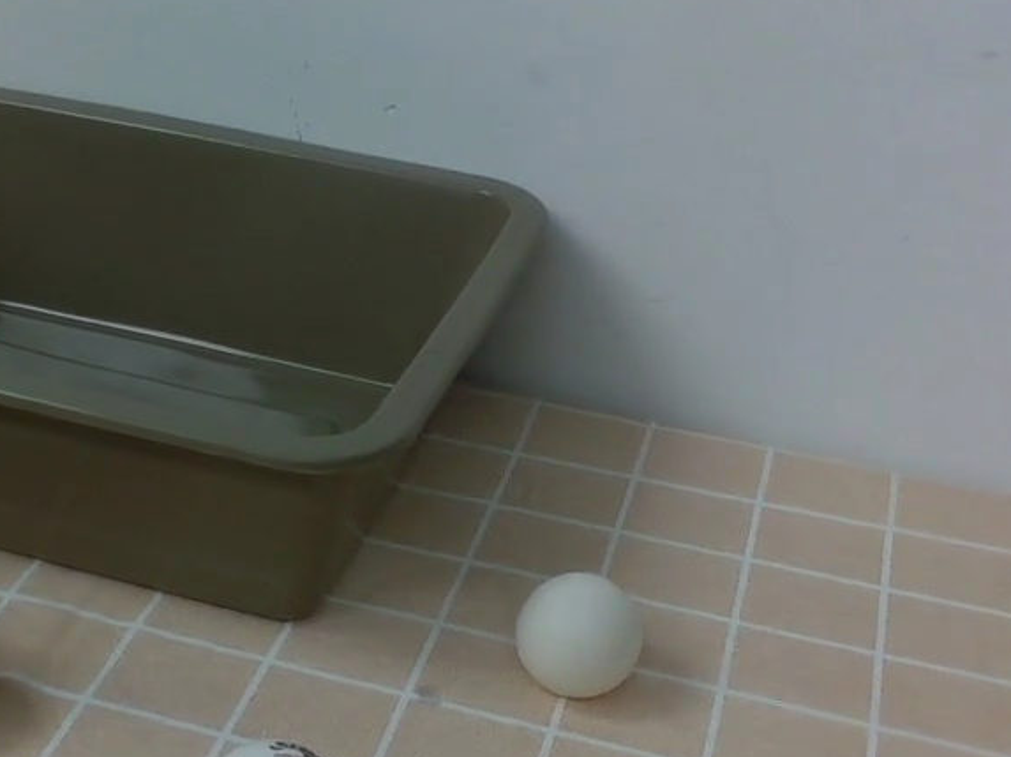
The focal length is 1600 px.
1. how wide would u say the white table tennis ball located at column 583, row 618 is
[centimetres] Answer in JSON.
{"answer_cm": 3.9}
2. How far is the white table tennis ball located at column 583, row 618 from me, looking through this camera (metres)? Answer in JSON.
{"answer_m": 0.503}
